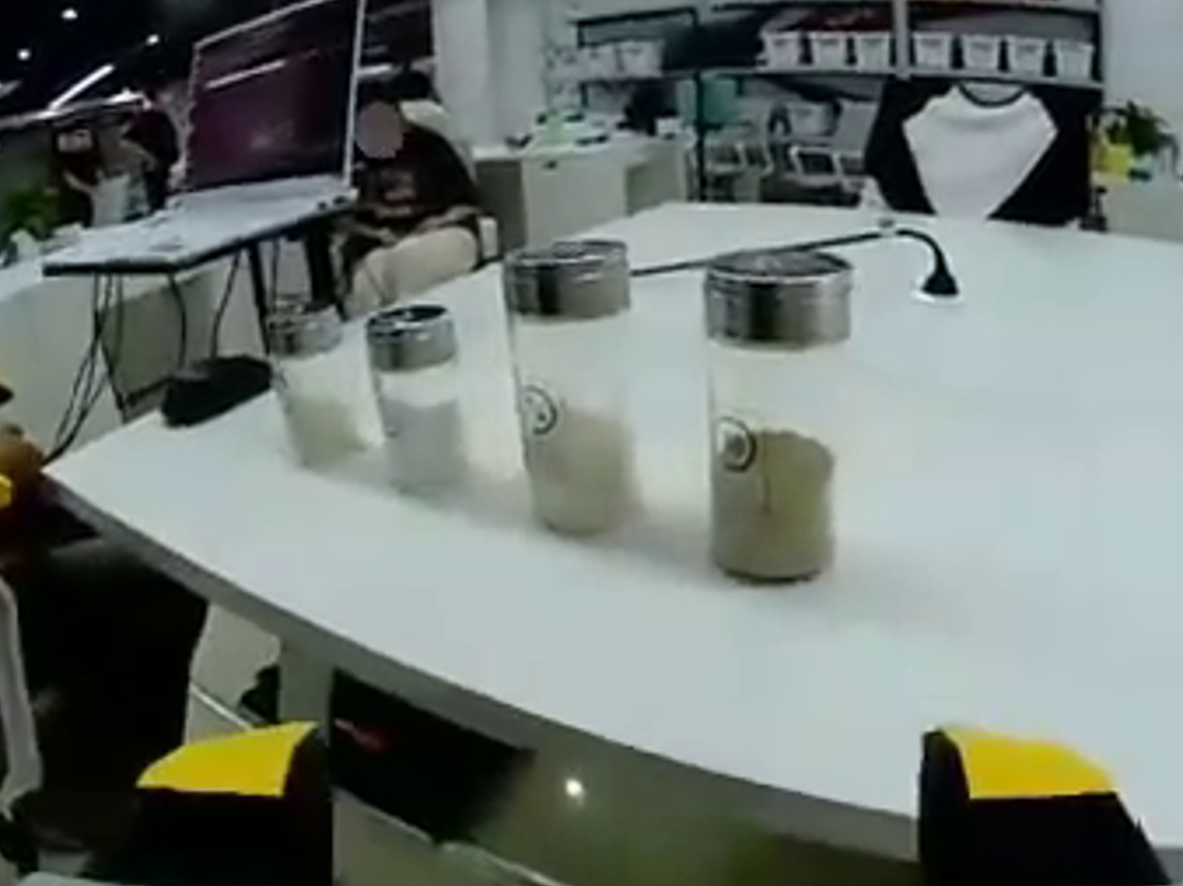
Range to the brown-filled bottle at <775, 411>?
258 millimeters
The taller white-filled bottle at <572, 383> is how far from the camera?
300 millimeters
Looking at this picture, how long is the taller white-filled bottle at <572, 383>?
126 millimeters
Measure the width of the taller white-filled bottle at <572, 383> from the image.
47 millimeters
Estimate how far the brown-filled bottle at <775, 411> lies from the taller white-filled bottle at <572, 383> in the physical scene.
87 millimeters
